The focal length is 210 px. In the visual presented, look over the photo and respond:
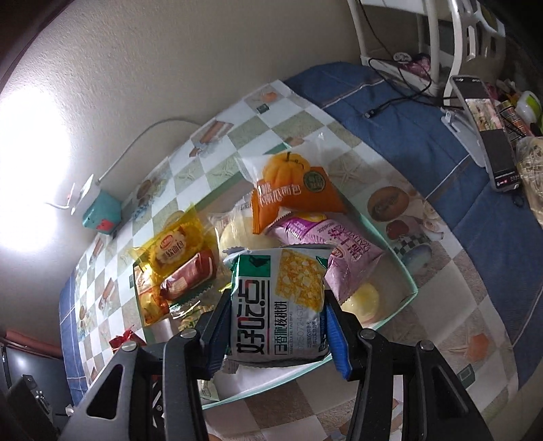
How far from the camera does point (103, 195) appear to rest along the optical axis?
0.364m

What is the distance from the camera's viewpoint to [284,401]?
16.7cm

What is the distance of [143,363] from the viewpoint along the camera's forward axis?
60mm

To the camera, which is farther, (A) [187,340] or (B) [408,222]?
(B) [408,222]

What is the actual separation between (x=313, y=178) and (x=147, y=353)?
177 mm

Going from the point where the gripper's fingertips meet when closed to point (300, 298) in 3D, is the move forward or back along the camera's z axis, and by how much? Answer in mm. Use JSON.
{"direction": "back", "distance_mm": 28}

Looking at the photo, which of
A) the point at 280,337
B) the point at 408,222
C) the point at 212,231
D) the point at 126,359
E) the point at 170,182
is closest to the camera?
the point at 126,359

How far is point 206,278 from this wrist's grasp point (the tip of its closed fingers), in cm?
11.1

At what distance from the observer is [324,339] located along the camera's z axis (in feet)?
0.311

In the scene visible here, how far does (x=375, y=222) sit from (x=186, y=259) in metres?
0.215

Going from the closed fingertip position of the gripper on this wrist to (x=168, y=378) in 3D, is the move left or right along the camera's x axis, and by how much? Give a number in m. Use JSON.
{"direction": "left", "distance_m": 0.035}

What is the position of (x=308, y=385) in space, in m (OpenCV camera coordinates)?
(0.033, 0.144, 0.168)

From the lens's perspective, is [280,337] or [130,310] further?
[130,310]

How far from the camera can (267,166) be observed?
0.187m

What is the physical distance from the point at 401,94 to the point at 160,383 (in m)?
0.517

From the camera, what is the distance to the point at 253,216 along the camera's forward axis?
0.197m

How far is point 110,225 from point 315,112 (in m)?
0.504

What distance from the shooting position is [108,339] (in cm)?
28.7

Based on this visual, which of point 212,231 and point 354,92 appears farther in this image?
point 354,92

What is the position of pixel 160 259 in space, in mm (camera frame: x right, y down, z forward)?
(-136, 24, 220)

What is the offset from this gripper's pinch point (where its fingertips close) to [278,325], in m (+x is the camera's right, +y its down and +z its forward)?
(0.001, 0.005, -0.035)

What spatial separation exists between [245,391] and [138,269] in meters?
0.221

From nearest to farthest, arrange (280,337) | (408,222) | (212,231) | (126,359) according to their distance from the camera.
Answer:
1. (126,359)
2. (280,337)
3. (408,222)
4. (212,231)

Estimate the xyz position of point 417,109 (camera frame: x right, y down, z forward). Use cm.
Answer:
(23.5, -21.4, 23.4)

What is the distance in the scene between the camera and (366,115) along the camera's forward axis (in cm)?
25.8

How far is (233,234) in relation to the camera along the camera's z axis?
206 millimetres

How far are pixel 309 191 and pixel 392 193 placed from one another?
107mm
